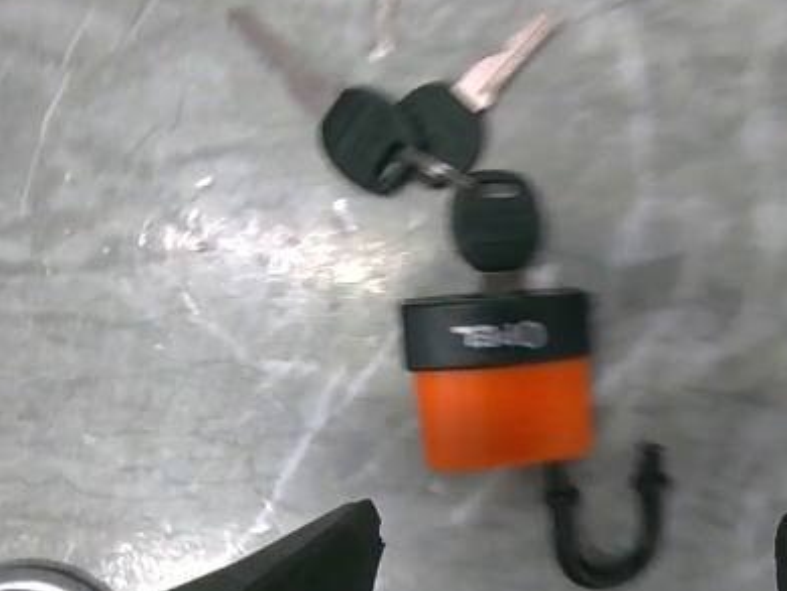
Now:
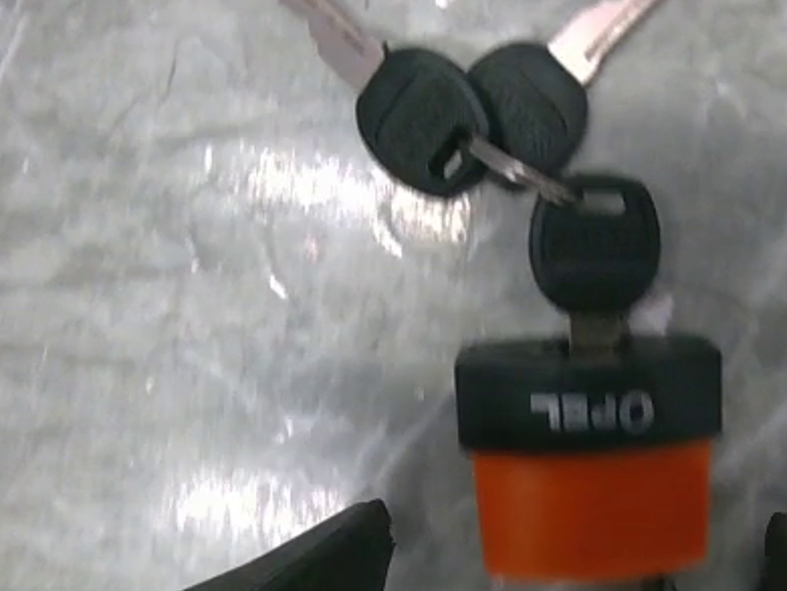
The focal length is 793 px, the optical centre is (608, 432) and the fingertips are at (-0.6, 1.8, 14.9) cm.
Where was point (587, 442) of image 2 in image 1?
[497, 357]
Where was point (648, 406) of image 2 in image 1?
[542, 329]
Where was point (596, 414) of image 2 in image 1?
[502, 335]
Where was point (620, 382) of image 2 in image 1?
[519, 310]
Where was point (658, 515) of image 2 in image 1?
[552, 413]
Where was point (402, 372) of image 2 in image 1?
[358, 325]
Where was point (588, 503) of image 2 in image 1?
[501, 405]
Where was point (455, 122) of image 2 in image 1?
[392, 137]
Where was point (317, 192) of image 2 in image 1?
[289, 194]
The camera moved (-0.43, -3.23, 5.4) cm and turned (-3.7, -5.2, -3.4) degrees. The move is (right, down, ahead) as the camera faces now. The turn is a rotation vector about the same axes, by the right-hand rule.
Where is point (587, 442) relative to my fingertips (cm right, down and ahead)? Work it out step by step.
Match in image 1: (497, 357)
Lens distortion: small
Corrected for the turn = (497, 357) rotated by (3.7, 5.2, 3.4) degrees = (575, 301)
Disparity in y = 301 - 442 = -141 px
Pixels from centre = 301 - 432 = -131 px
Depth = (focal length * move down - pixels from centre * move ahead) / disparity = (793 * (-3.23) - (-131) * 5.4) / (-141) = (-2561.39 - (-707.4)) / (-141) = -1853.99 / (-141) = 13.1 cm
Right of the camera = (x - centre x) * depth / focal length = (587 - 608) * 13.1 / 793 = -0.3 cm
Down from the camera = (y - centre y) * depth / focal length = (442 - 432) * 13.1 / 793 = 0.2 cm
From the fingertips = (right, down, depth) - fingertips = (-0.3, 0.2, 13.1) - (-0.6, 1.8, 14.9) = (0.3, -1.6, -1.8) cm
Between the fingers? no
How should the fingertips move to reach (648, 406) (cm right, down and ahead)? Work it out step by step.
Match in image 1: (542, 329)
Lens distortion: small
Corrected for the turn = (542, 329) rotated by (3.7, 5.2, 3.4) degrees = (622, 275)
Disparity in y = 275 - 406 = -131 px
Pixels from centre = 275 - 432 = -157 px
Depth = (focal length * move down - pixels from centre * move ahead) / disparity = (793 * (-3.23) - (-157) * 5.4) / (-131) = (-2561.39 - (-847.8)) / (-131) = -1713.59 / (-131) = 13.1 cm
Right of the camera = (x - centre x) * depth / focal length = (648 - 608) * 13.1 / 793 = 0.7 cm
Down from the camera = (y - centre y) * depth / focal length = (406 - 432) * 13.1 / 793 = -0.4 cm
From the fingertips = (right, down, depth) - fingertips = (0.7, -0.4, 13.1) - (-0.6, 1.8, 14.9) = (1.3, -2.2, -1.8) cm
Between the fingers? no
